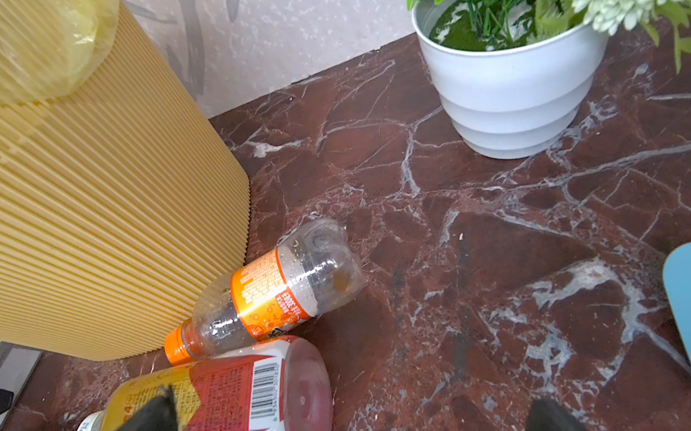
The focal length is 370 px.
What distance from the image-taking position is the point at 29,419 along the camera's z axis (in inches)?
13.89

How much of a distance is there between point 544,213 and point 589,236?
0.032 meters

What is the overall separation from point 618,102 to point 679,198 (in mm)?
92

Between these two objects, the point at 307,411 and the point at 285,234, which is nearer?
the point at 307,411

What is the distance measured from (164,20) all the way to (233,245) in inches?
11.43

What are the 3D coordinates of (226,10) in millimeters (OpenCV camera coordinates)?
(-145, -232, 437)

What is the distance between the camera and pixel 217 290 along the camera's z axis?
0.270 m

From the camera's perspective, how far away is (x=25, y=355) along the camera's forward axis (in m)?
0.399

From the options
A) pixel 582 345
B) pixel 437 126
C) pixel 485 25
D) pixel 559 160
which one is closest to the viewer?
pixel 582 345

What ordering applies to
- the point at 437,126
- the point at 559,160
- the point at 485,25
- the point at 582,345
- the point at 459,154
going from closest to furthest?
the point at 582,345
the point at 485,25
the point at 559,160
the point at 459,154
the point at 437,126

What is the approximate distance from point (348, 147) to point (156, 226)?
7.84 inches

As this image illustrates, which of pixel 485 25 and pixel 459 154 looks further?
pixel 459 154

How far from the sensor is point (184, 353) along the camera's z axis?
0.275 m

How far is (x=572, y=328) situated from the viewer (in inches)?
9.03

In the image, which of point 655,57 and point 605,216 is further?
point 655,57

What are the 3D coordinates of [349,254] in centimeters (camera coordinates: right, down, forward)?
(0.3, 2.6, 26.3)

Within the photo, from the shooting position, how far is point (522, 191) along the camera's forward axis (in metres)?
0.287

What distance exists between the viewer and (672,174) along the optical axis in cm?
25.3

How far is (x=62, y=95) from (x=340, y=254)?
18.1 cm

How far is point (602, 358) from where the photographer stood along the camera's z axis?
0.710 feet

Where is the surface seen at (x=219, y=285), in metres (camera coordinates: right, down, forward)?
(-0.094, 0.049, 0.274)

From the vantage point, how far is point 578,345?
0.224 metres

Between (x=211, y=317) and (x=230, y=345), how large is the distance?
0.024 metres
